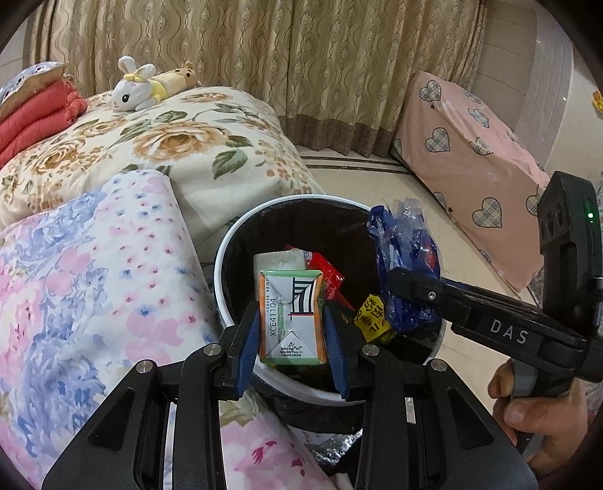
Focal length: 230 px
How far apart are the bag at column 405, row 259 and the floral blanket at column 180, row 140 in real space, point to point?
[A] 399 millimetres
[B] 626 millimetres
A
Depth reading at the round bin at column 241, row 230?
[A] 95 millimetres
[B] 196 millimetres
B
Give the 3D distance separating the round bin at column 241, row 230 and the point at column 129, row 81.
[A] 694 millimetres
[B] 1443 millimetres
A
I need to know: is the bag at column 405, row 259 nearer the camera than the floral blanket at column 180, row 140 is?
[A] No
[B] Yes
B
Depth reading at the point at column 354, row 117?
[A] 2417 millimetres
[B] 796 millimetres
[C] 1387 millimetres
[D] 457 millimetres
C
